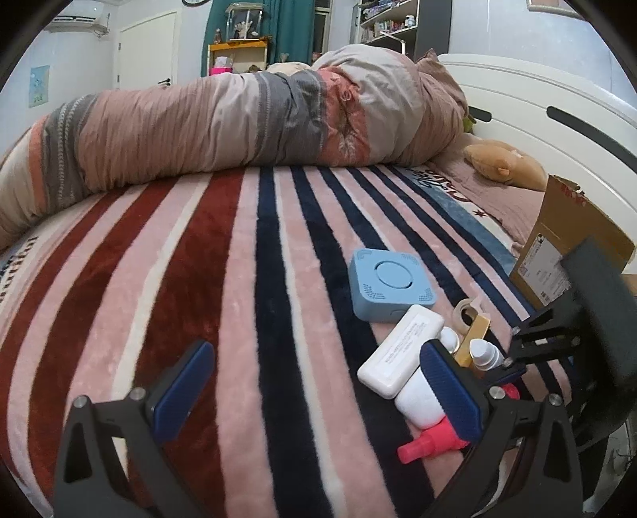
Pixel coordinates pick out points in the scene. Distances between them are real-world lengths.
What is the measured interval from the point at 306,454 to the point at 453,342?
0.16 m

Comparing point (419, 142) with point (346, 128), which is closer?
point (346, 128)

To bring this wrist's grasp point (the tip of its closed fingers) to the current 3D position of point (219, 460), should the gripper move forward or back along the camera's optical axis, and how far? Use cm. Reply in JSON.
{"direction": "back", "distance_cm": 1.8}

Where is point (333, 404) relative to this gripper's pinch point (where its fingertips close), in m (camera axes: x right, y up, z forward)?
(0.011, -0.062, 0.026)

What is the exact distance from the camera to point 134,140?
33.0cm

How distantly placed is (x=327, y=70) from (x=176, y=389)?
0.70 m

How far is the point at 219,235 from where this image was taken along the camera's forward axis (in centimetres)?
30.2

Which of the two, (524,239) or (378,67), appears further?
(378,67)

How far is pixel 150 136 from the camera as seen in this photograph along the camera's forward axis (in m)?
0.34

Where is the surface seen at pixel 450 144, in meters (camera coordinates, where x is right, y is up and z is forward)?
(0.397, 0.375, 0.582)

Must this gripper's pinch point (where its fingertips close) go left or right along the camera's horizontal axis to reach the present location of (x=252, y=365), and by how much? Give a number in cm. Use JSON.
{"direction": "left", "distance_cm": 5.0}

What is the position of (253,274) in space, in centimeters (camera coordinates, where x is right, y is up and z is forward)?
(-6.8, -0.6, 25.2)

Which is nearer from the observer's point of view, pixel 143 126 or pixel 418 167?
pixel 143 126

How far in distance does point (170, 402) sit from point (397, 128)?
2.065 ft

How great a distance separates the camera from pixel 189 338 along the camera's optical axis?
0.18 m

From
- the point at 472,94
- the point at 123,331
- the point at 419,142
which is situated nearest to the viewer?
the point at 123,331

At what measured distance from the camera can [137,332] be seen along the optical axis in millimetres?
175

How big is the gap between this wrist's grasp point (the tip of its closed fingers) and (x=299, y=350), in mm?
68

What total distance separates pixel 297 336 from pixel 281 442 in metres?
0.09

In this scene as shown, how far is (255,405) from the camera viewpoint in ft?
0.49

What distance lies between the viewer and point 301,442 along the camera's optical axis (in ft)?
0.43

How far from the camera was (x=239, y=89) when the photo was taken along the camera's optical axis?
1.275ft

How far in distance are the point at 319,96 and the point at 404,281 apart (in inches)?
17.91

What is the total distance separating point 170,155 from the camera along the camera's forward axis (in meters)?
0.39

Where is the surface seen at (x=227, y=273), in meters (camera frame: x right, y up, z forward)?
(-0.097, -0.005, 0.249)

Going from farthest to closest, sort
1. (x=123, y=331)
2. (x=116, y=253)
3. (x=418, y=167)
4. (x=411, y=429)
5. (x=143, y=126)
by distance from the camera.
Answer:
(x=418, y=167), (x=143, y=126), (x=116, y=253), (x=123, y=331), (x=411, y=429)

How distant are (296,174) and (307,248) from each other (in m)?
0.28
